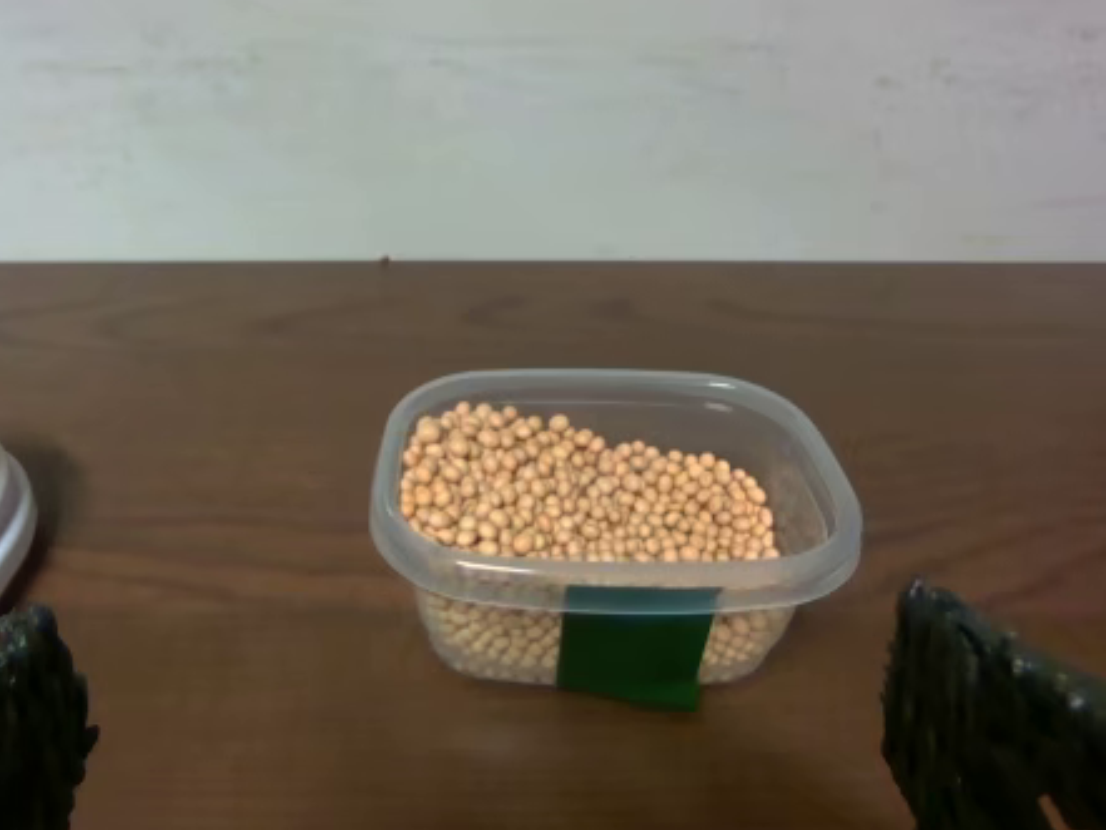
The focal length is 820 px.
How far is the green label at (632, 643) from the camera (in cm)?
26.4
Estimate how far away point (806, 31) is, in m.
0.538
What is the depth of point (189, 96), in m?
0.553
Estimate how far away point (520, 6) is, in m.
0.528
